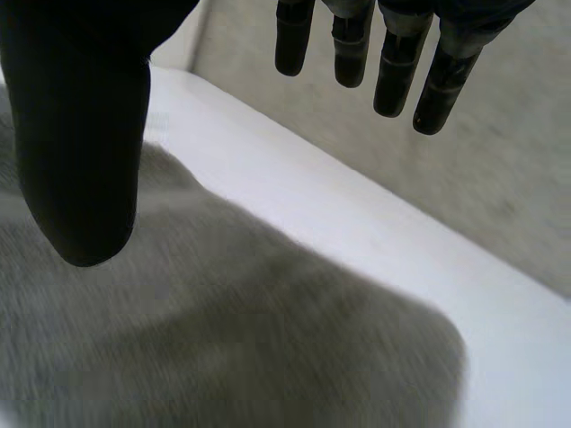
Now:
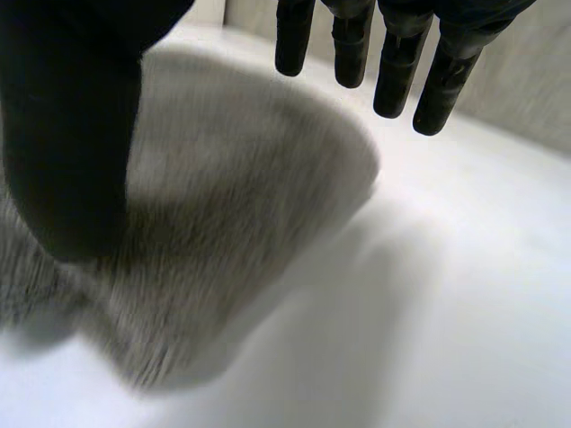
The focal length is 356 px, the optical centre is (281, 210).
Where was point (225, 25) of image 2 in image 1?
[191, 73]
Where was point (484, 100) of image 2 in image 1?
[405, 179]
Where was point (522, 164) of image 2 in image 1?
[425, 242]
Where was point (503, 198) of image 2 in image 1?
[396, 272]
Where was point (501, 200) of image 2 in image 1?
[394, 274]
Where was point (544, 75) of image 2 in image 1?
[452, 168]
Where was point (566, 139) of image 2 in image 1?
[466, 224]
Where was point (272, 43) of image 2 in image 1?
[231, 96]
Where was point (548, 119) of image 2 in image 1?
[453, 204]
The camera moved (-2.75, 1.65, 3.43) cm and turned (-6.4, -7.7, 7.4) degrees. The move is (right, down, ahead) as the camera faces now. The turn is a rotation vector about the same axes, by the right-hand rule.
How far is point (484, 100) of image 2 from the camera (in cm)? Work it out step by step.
Same point in image 1: (405, 179)
Lens distortion: small
With the camera's turn undone = (405, 179) rotated by (6.4, 7.7, -7.4) degrees = (456, 115)
Parallax in x = 456 − 484 = -28 px
Pixels from centre = 456 − 281 = 175 px
Depth = (focal length × move right − pixels from centre × move ahead) / parallax = (356 × (-2.75) − 175 × 3.43) / (-28) = (-979 − 600.25) / (-28) = -1579.25 / (-28) = 56.4 cm
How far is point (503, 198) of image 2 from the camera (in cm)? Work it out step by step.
Same point in image 1: (396, 272)
Lens distortion: small
With the camera's turn undone = (396, 272) rotated by (6.4, 7.7, -7.4) degrees = (455, 215)
Parallax in x = 455 − 503 = -48 px
Pixels from centre = 455 − 281 = 174 px
Depth = (focal length × move right − pixels from centre × move ahead) / parallax = (356 × (-2.75) − 174 × 3.43) / (-48) = (-979 − 596.82) / (-48) = -1575.82 / (-48) = 32.8 cm
